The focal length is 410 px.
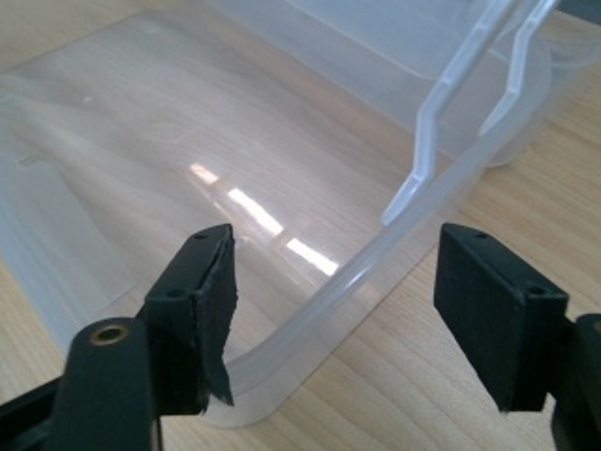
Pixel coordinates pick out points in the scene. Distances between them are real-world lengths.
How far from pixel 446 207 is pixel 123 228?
18.4cm

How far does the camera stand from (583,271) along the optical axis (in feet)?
0.713

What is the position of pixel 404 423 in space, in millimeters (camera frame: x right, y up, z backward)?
(45, -86, -177)

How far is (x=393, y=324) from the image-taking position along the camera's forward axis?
20.1 centimetres

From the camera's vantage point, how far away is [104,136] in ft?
0.871

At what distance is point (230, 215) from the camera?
0.765 ft

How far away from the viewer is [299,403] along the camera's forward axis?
0.593ft

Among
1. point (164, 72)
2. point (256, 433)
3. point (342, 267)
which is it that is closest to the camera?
point (256, 433)

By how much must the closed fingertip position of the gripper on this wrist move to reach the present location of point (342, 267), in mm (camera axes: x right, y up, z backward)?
(12, -15, -98)

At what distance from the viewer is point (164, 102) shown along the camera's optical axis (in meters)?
0.284

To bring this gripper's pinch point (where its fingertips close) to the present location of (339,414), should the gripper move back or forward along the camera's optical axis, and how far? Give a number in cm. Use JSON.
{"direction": "forward", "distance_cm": 6.6}

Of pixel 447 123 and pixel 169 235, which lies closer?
pixel 169 235

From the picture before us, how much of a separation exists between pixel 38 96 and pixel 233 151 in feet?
0.493

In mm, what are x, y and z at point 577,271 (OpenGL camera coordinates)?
(149, -25, -217)

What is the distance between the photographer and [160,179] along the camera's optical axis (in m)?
0.246

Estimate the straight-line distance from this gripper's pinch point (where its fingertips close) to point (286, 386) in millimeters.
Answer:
99

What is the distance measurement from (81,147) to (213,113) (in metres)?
0.086

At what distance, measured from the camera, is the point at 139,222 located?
0.754ft

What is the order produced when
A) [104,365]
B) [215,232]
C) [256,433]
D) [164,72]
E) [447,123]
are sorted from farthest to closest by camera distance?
[164,72] > [447,123] > [256,433] > [215,232] > [104,365]

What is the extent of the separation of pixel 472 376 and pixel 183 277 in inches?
6.38

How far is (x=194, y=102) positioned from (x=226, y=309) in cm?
22.7

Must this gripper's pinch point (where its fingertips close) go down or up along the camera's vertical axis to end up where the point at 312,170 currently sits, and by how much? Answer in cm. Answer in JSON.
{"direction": "up", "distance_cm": 4.1}

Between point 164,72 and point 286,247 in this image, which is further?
point 164,72

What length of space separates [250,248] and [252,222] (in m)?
0.017

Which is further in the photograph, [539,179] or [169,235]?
[539,179]

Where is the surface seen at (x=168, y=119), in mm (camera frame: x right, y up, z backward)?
(-89, 71, -275)

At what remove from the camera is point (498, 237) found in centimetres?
22.7
